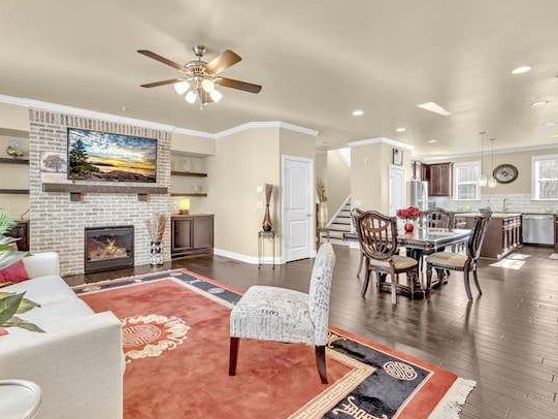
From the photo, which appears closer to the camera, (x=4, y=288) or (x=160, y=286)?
(x=4, y=288)

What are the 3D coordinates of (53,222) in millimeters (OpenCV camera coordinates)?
(-3660, 210, 4852)

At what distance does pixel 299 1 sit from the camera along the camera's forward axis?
2.37 meters

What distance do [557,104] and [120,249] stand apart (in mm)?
7673

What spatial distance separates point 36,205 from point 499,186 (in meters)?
11.5

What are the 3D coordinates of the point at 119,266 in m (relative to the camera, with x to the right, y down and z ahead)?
(-2.90, 1.04, 5.49)

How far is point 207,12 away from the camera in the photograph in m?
2.49

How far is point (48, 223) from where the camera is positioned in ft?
15.8

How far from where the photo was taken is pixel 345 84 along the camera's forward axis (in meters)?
4.07

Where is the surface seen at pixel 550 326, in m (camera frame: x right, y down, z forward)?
(2.61, 1.13, 3.11)

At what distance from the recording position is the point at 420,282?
4440 millimetres

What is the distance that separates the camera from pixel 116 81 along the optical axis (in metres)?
3.82

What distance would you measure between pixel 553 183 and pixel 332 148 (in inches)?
238

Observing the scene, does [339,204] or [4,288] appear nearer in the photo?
[4,288]

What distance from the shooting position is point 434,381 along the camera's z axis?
213 cm

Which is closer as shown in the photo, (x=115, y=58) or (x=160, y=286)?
(x=115, y=58)

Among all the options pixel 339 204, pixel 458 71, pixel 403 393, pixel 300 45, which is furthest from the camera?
pixel 339 204

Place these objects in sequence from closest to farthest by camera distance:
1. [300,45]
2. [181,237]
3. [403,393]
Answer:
[403,393]
[300,45]
[181,237]

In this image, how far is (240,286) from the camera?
4.37 metres

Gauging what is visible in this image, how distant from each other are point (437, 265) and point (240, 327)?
9.81 feet

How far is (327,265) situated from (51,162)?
194 inches

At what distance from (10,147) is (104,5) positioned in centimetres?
386

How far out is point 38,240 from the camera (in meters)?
4.72
